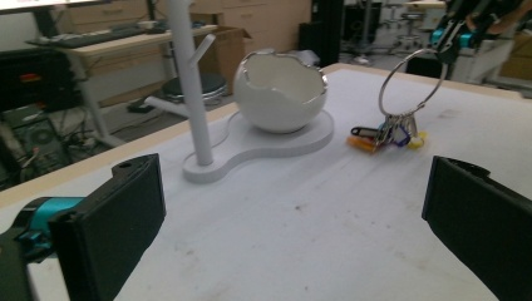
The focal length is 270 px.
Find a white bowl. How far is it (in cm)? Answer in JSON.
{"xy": [270, 98], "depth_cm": 34.4}
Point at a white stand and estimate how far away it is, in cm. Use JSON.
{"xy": [249, 143], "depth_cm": 38.2}
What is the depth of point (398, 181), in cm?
32.0
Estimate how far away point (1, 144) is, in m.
1.216
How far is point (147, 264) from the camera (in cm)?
23.8
